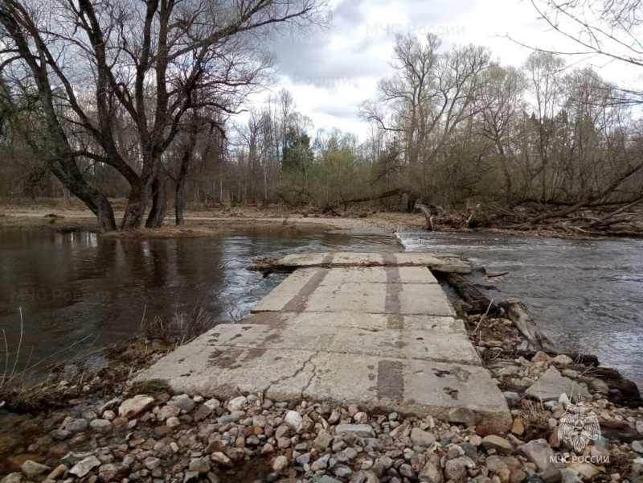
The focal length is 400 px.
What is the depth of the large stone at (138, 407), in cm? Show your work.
Edges: (118, 413), (154, 398)
Physical span ≈ 24.3 cm
Apparent span = √((154 - 118)² + (413 - 398)²) = 39 px
Depth = focal length × physical span / apparent span = 400 × 24.3 / 39 = 249.2 cm
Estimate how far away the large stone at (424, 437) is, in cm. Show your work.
Edges: (410, 438), (435, 438)
Physical span ≈ 13.8 cm
Apparent span = 435 - 410 = 25 px
Depth = focal length × physical span / apparent span = 400 × 13.8 / 25 = 220.8 cm
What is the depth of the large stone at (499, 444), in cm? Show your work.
Edges: (481, 441), (512, 447)
Physical span ≈ 16.6 cm
Apparent span = √((512 - 481)² + (447 - 441)²) = 32 px
Depth = focal length × physical span / apparent span = 400 × 16.6 / 32 = 207.5 cm
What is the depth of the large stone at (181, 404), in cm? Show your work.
Edges: (172, 397), (194, 408)
Physical span ≈ 15.4 cm
Apparent span = √((194 - 172)² + (408 - 397)²) = 25 px
Depth = focal length × physical span / apparent span = 400 × 15.4 / 25 = 246.4 cm
